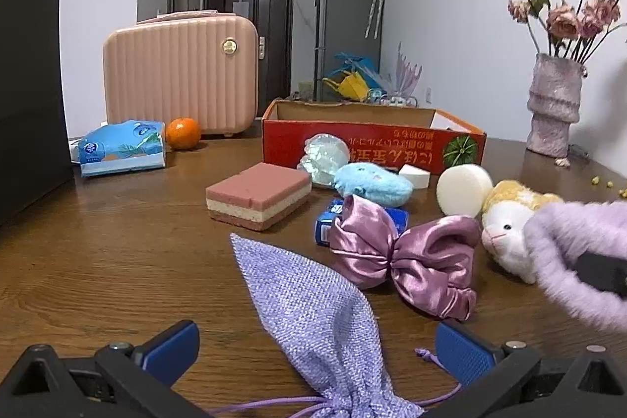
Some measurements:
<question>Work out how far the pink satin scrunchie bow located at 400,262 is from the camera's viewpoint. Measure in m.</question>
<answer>Looks like 0.251 m.</answer>
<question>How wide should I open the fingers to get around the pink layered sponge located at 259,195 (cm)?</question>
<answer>About 11.1 cm.</answer>
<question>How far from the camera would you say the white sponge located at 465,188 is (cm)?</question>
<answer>The depth is 36.7 cm.</answer>
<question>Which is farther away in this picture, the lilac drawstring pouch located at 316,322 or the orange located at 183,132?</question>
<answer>The orange lies farther out.</answer>
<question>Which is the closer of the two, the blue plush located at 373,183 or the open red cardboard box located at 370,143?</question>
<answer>That's the blue plush.</answer>
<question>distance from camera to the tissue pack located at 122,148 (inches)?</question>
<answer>18.8 in or so.</answer>
